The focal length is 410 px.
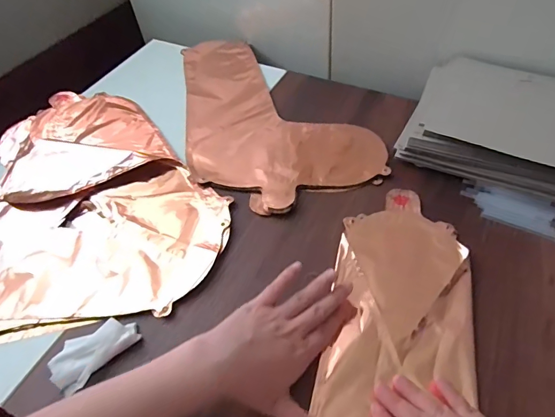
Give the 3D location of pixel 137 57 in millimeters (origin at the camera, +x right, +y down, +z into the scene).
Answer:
(-253, -273, 736)

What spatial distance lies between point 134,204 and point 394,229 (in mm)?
315

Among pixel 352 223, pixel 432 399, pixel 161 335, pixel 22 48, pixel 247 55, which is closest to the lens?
pixel 432 399

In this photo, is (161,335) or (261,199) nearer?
(161,335)

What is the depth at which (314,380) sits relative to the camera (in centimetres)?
36.4

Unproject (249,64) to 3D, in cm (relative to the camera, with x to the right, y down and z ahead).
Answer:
(-4.8, -24.9, 69.8)

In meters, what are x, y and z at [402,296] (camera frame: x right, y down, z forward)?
(0.126, 0.088, 0.406)

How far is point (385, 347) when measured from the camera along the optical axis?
1.232 ft

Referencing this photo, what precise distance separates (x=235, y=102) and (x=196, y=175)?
0.165 m

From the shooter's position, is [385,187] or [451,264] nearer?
[451,264]

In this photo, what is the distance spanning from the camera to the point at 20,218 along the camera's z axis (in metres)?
0.500

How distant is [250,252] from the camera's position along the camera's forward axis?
45.4 centimetres

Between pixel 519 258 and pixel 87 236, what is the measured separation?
48.2 cm

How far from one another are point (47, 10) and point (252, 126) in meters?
0.706

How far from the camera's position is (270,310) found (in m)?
0.372

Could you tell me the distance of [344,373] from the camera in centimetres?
36.8

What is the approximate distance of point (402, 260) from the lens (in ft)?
1.417

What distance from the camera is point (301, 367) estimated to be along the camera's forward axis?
35.4 centimetres

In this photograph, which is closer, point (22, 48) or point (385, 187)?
point (385, 187)

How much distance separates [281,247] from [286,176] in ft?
0.343

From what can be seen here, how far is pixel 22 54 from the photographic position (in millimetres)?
964

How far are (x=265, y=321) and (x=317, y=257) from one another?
0.110 m

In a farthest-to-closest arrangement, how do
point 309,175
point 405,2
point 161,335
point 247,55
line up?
point 247,55, point 405,2, point 309,175, point 161,335
